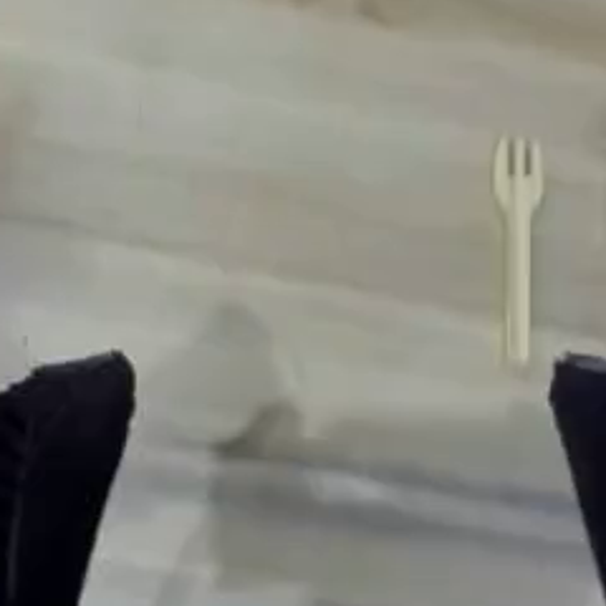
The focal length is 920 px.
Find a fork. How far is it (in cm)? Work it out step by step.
Location: (516, 172)
Edge pixels: (518, 137), (518, 364)
Apparent span = 364 - 137 = 227 px
Actual span ≈ 11.5 cm
Depth = focal length · actual span / apparent span = 920 · 11.5 / 227 = 46.6 cm
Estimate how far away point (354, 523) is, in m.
0.440
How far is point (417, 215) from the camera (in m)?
0.460
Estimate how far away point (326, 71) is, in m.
0.465
